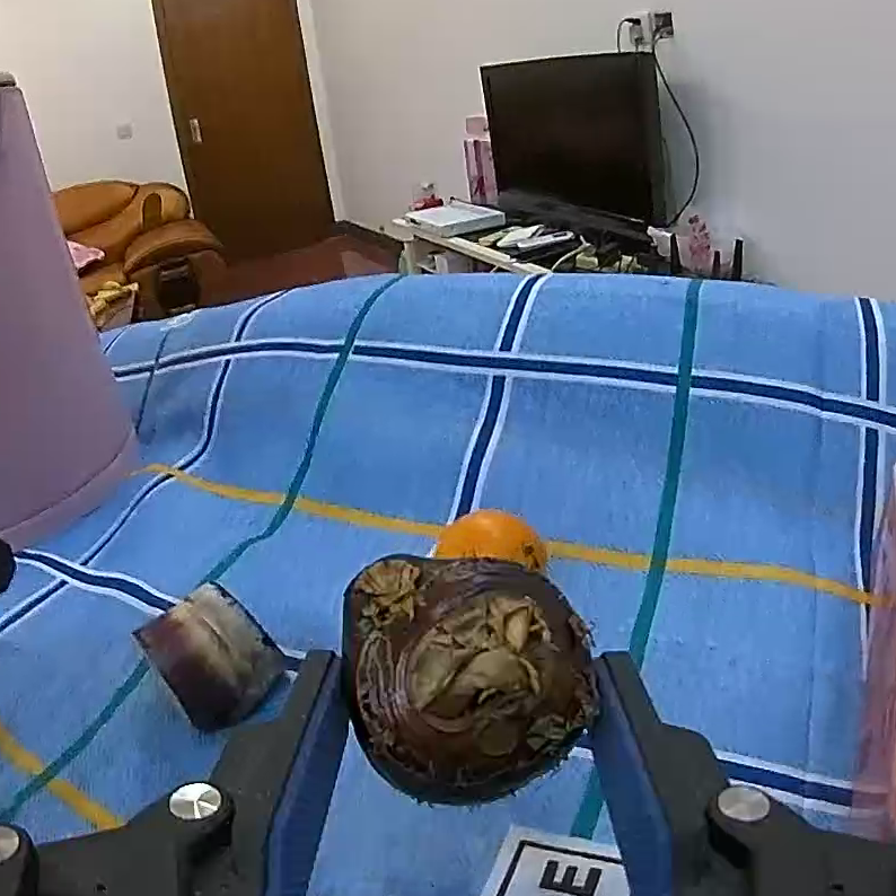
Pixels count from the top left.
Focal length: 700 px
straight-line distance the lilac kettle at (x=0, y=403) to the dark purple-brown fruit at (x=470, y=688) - 29 centimetres
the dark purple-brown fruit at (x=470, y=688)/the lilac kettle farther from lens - the lilac kettle
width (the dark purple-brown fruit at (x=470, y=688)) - 4 centimetres
